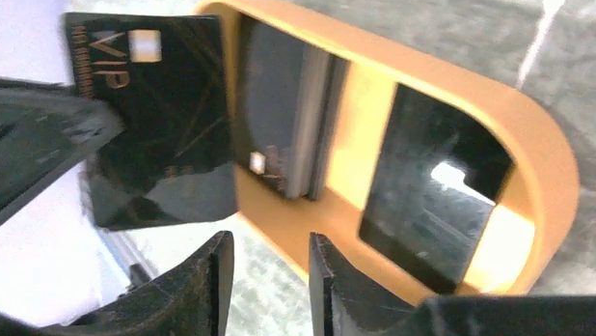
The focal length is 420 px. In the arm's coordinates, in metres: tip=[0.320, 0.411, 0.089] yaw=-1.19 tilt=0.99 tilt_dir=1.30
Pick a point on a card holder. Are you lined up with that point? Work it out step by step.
Card holder: pixel (485, 160)
Going straight down, the gripper lands at: (389, 197)
Error right in the image ≈ 0.040 m
Error up in the image ≈ 0.026 m
Image right, in the arm's axes = (cos(yaw), sin(yaw)) = (cos(-1.19), sin(-1.19)) = (0.372, -0.928)
Image up, in the arm's axes = (-sin(yaw), cos(yaw)) = (0.928, 0.372)
Move = error right * image right + error up * image up = 0.040 * (0.372, -0.928) + 0.026 * (0.928, 0.372) = (0.039, -0.027) m
Target = tip + move = (0.320, 0.411) + (0.039, -0.027) = (0.359, 0.384) m
Length of the move = sqrt(0.039^2 + (-0.027)^2) = 0.047 m
Lined up (within 0.02 m)? 0.047 >= 0.02, so no
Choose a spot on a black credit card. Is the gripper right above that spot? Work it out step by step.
Black credit card: pixel (148, 59)
Going straight down, the gripper lands at: (389, 197)
Error right in the image ≈ -0.047 m
Error up in the image ≈ 0.061 m
Image right, in the arm's axes = (cos(yaw), sin(yaw)) = (cos(-1.19), sin(-1.19)) = (0.372, -0.928)
Image up, in the arm's axes = (-sin(yaw), cos(yaw)) = (0.928, 0.372)
Move = error right * image right + error up * image up = -0.047 * (0.372, -0.928) + 0.061 * (0.928, 0.372) = (0.039, 0.066) m
Target = tip + move = (0.320, 0.411) + (0.039, 0.066) = (0.359, 0.477) m
Length of the move = sqrt(0.039^2 + 0.066^2) = 0.077 m
Lined up (within 0.02 m)? 0.077 >= 0.02, so no
